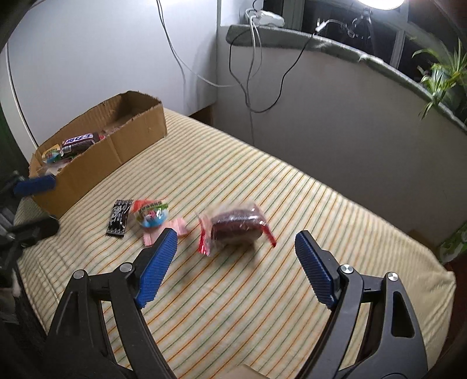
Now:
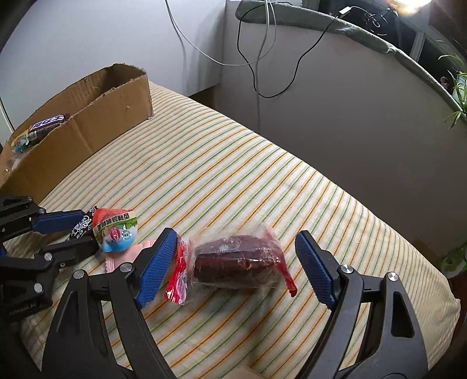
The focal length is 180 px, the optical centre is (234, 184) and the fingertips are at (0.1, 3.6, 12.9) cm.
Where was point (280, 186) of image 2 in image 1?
[265, 179]
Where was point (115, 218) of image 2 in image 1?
[152, 204]
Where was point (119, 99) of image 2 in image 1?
[143, 123]
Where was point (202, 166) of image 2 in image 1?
[210, 169]
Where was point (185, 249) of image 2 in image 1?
[203, 221]
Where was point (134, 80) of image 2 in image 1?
[154, 108]
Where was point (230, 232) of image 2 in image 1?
[232, 208]
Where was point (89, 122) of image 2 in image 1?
[121, 140]
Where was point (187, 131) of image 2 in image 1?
[196, 145]
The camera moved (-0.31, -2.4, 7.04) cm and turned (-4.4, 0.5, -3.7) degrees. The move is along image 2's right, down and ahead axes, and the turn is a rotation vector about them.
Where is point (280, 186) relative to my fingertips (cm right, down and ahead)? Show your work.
Same point in image 1: (265, 179)
Lens distortion: small
Corrected for the turn = (265, 179) rotated by (4.4, -0.5, 3.7) degrees = (264, 167)
Shift in y = 167 - 186 = -19 px
Pixels from centre = 167 - 184 = -17 px
Depth = (focal length * move down - pixels from centre * move ahead) / shift = (180 * (-2.4) - (-17) * 7.04) / (-19) = (-432 - (-119.68)) / (-19) = -312.32 / (-19) = 16.4 cm
Right of the camera = (x - centre x) * depth / focal length = (280 - 234) * 16.4 / 180 = 4.2 cm
Down from the camera = (y - centre y) * depth / focal length = (186 - 184) * 16.4 / 180 = 0.2 cm
Offset = (right, down, depth) - fingertips = (4.2, 0.2, 16.4) - (0.1, 3.6, 12.9) = (4.1, -3.4, 3.5) cm
Would the fingertips close on that exact spot? no
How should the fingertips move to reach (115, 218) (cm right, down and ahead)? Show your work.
Same point in image 1: (152, 204)
Lens distortion: too large to triangulate
Depth ≈ 11.2 cm
Right of the camera ≈ -8.9 cm
Down from the camera ≈ 2.6 cm
Offset = (right, down, depth) - fingertips = (-8.9, 2.6, 11.2) - (0.1, 3.6, 12.9) = (-9.0, -1.0, -1.7) cm
Would the fingertips close on that exact spot? no
